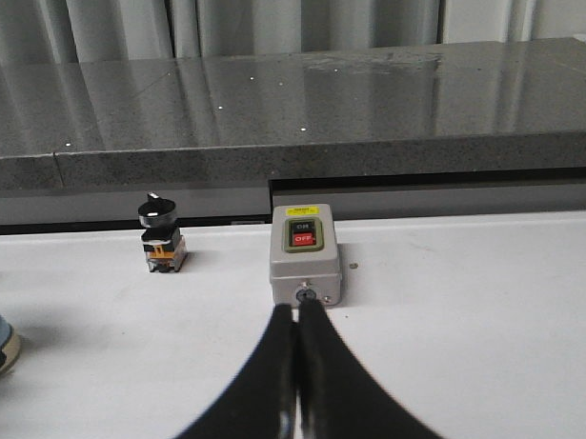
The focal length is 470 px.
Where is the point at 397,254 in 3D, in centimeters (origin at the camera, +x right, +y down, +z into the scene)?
(10.3, 3.5, 46.4)

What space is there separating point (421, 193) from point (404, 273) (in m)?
0.122

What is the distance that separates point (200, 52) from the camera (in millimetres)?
1055

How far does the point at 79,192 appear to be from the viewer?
0.526 metres

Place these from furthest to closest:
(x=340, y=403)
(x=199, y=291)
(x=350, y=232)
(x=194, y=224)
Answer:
(x=194, y=224) → (x=350, y=232) → (x=199, y=291) → (x=340, y=403)

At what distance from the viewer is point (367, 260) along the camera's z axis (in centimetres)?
45.8

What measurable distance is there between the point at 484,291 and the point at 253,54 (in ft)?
2.835

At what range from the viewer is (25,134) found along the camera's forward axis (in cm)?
56.4

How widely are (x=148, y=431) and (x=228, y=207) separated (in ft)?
0.916

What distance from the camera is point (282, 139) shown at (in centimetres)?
50.0

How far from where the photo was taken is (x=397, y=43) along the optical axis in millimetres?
1067

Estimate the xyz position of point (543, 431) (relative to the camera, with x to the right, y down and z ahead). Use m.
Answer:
(0.150, 0.127, 0.286)

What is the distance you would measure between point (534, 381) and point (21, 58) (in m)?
1.206

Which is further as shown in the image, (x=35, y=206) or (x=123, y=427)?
(x=35, y=206)

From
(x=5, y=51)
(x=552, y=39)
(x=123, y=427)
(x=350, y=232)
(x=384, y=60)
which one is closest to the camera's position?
(x=123, y=427)

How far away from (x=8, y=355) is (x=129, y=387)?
0.096 m

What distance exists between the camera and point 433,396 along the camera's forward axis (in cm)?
31.4

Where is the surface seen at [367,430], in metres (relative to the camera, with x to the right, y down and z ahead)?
(0.010, 0.028, 0.064)

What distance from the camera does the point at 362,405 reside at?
0.233 feet

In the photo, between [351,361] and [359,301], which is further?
[359,301]

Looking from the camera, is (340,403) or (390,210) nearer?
(340,403)

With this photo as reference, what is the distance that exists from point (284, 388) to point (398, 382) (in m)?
0.273

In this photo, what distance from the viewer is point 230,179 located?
19.79 inches
